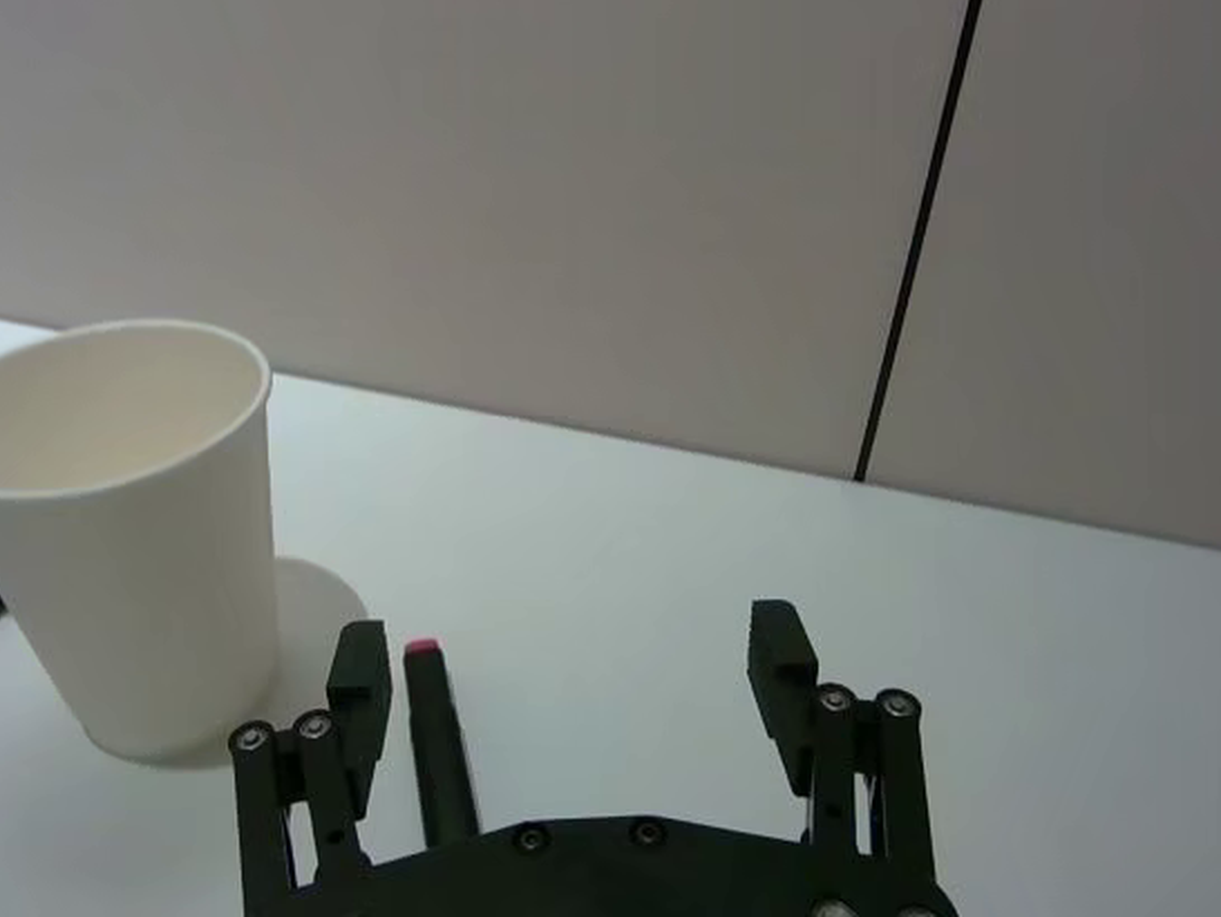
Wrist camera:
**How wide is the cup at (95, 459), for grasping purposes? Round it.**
8 cm

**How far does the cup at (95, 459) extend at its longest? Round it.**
13 cm

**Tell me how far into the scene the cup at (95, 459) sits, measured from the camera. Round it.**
28 cm

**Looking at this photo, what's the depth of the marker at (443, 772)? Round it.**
27 cm

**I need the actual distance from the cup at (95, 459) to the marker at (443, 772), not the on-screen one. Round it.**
15 cm

